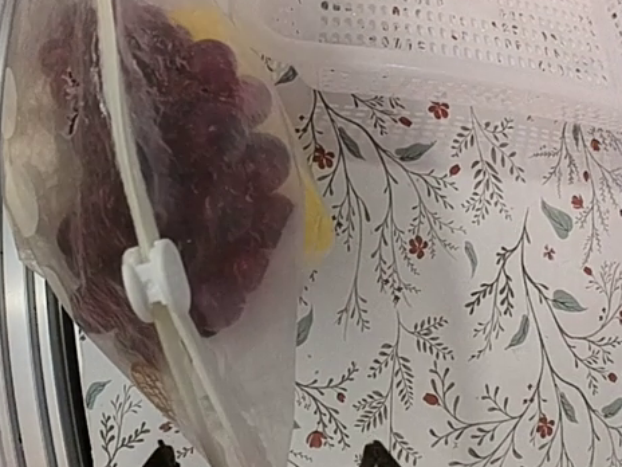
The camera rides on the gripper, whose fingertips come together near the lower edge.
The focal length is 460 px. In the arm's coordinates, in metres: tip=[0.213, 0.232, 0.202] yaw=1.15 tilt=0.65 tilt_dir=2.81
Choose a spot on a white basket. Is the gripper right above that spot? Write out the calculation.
White basket: at (550, 14)
Where the gripper would land: (289, 372)
Offset right in the picture: about 0.244 m
Offset up in the picture: about 0.277 m
Picture right, in the arm's axes = (cos(yaw), sin(yaw)) = (cos(1.15), sin(1.15)) = (0.408, 0.913)
Picture up, in the arm's axes = (-sin(yaw), cos(yaw)) = (-0.913, 0.408)
Move = offset right * picture right + offset up * picture up = 0.244 * (0.408, 0.913) + 0.277 * (-0.913, 0.408) = (-0.153, 0.336) m
New position = tip + move = (0.213, 0.232) + (-0.153, 0.336) = (0.060, 0.568) m
Length of the move = sqrt((-0.153)^2 + 0.336^2) = 0.369 m
Lined up (within 0.02 m)? 0.369 >= 0.02, so no
